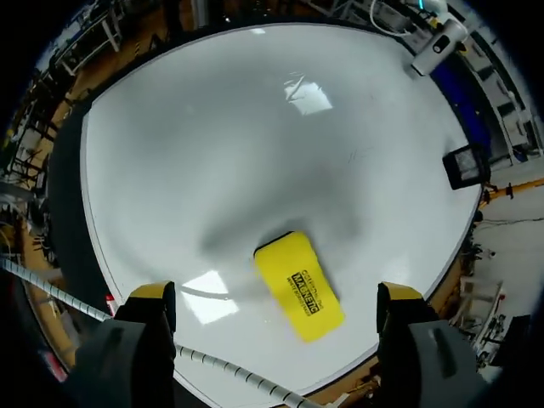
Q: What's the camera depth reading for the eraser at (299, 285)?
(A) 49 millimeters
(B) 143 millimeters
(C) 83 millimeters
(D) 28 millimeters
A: B
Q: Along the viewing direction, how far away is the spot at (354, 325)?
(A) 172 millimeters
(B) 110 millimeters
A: A
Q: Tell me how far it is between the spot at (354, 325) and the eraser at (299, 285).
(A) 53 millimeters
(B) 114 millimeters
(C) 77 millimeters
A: B
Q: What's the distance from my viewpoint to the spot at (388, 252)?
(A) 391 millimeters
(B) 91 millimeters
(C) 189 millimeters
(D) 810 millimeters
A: C
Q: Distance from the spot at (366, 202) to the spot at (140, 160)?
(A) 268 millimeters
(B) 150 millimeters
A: A
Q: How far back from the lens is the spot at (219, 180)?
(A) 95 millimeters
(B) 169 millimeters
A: B
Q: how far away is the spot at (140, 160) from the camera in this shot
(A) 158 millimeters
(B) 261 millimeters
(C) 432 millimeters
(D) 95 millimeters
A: A
